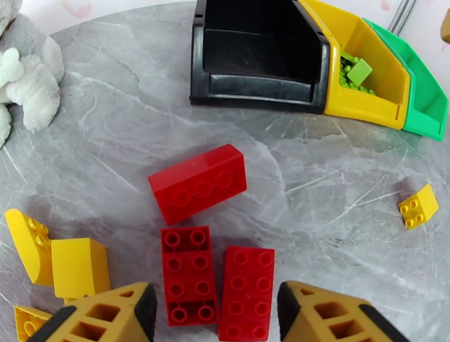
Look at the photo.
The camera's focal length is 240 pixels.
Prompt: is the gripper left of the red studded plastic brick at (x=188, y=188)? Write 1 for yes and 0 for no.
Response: 0

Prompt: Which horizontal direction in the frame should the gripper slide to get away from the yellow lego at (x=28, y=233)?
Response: right

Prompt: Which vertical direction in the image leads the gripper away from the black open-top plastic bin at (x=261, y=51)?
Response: down

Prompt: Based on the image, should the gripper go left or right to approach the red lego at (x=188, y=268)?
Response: left

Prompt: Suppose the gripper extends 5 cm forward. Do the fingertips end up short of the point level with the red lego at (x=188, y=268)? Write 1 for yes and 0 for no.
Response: 0

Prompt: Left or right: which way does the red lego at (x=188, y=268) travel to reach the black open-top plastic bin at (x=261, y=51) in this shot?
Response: right

